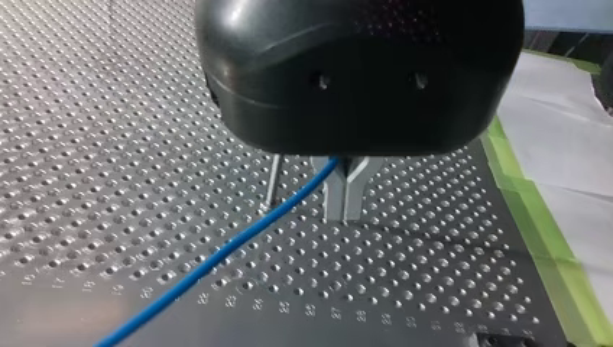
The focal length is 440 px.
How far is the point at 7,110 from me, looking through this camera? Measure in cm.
Approximately 43.3 centimeters.
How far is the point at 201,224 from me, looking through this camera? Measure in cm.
Approximately 37.3 centimeters.
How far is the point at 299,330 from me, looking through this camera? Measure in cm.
Approximately 31.8 centimeters.
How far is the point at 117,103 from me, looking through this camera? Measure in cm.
Approximately 47.5 centimeters.
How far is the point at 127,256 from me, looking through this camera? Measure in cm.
Approximately 33.6 centimeters.
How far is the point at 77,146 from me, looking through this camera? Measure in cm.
Approximately 41.3 centimeters.
